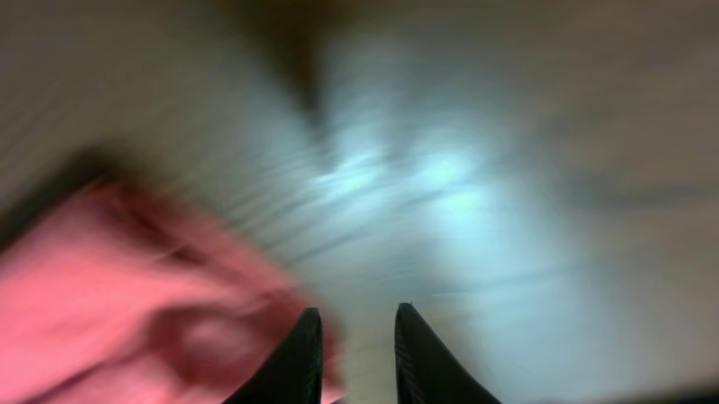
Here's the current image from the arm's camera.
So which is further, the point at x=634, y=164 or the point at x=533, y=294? the point at x=533, y=294
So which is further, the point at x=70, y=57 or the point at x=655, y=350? the point at x=655, y=350
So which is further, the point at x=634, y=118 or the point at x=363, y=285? the point at x=363, y=285
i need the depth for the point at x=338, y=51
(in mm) Depth: 92mm.
